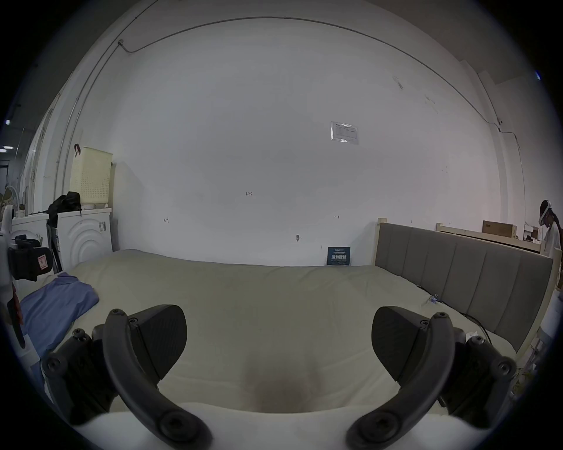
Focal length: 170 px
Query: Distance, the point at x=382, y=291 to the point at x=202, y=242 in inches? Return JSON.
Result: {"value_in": 44.1}
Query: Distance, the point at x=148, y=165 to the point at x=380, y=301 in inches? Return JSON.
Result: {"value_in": 67.5}
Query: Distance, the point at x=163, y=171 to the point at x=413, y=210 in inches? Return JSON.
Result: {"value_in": 81.4}
